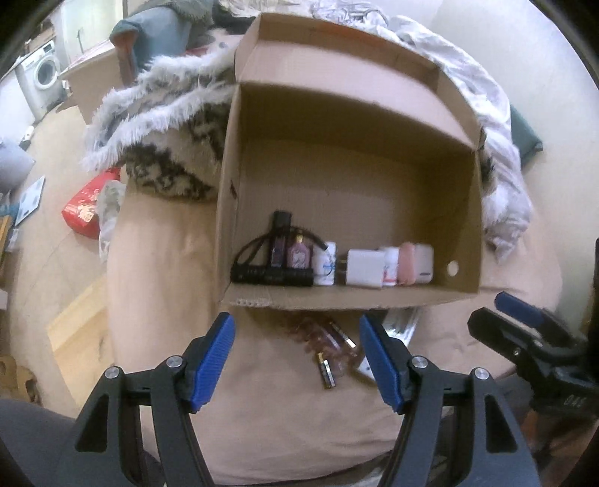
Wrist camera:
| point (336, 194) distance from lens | 10.8 inches. |
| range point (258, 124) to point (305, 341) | 9.5 inches. |
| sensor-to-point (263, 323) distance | 9.2 inches. |
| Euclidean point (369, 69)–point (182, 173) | 10.7 inches. |
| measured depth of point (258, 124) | 8.7 inches. |
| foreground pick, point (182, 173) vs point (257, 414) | Point (257, 414). |
